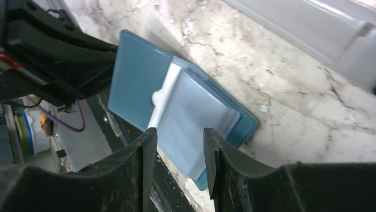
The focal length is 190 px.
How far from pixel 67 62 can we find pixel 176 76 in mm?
108

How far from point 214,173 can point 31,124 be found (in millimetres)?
2328

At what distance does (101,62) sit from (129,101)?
5.0 centimetres

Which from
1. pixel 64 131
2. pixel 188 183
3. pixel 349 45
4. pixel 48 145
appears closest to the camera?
pixel 349 45

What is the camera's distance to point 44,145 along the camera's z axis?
1903 millimetres

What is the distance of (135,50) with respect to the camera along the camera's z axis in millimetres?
187

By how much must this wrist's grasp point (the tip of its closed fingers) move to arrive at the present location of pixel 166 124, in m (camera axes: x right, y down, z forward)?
(-0.018, 0.000, 0.052)

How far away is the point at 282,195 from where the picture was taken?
0.037 metres

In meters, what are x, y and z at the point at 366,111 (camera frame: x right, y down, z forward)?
(0.095, 0.002, 0.102)

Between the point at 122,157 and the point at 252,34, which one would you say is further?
the point at 252,34

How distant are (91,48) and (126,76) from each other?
0.152 feet

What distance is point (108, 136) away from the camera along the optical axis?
36.6cm

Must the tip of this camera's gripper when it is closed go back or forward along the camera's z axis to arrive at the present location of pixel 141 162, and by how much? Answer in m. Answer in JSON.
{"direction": "back", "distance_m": 0.051}

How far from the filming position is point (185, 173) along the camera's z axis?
20.0 centimetres

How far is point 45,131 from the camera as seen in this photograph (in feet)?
2.408

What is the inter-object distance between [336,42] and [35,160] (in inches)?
96.36

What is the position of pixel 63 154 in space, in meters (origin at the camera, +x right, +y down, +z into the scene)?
(-0.464, 0.176, 0.702)

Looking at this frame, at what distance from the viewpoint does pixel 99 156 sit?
43.2cm

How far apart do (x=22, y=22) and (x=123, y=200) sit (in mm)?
164

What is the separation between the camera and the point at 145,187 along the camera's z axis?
106mm

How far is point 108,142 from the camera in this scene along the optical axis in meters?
0.374

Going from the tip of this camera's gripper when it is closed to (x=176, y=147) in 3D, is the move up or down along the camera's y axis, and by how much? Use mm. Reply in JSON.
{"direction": "down", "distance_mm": 23}

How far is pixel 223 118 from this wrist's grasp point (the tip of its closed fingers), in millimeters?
36

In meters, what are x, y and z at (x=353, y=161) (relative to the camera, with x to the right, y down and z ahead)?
(0.095, 0.031, 0.110)

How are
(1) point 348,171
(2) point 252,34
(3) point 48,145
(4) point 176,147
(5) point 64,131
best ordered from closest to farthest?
(1) point 348,171
(2) point 252,34
(4) point 176,147
(5) point 64,131
(3) point 48,145

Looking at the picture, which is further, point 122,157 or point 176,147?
point 176,147

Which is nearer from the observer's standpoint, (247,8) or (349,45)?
(349,45)
